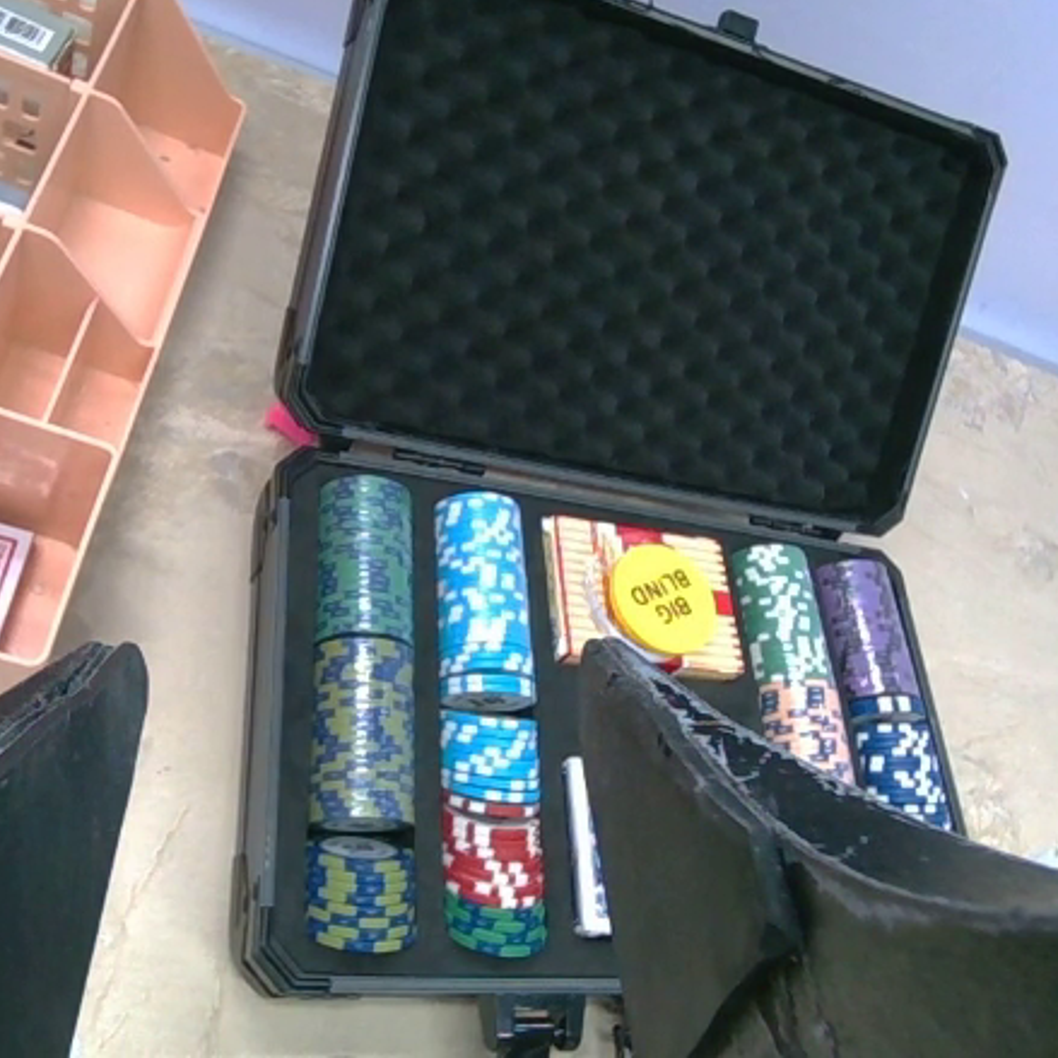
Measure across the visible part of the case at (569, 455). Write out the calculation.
True size ≈ 40.8 cm
Endpoints: (412, 994), (696, 25)
Size in the image = sqrt((696 - 412)^2 + (994 - 25)^2) = 1010 px
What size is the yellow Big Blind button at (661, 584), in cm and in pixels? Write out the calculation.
True size ≈ 4.7 cm
Endpoints: (661, 545), (661, 651)
Size in the image = 651 - 545 = 106 px
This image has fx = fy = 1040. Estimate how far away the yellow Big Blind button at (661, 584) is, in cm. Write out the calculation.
Distance = focal length * true size / size in the image = 1040 * 4.7 / 106 = 46.1 cm
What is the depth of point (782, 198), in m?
0.50
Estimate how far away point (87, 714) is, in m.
0.12
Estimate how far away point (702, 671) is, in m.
0.45
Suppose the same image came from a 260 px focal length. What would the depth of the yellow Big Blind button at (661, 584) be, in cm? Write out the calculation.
Distance = focal length * true size / size in the image = 260 * 4.7 / 106 = 11.5 cm
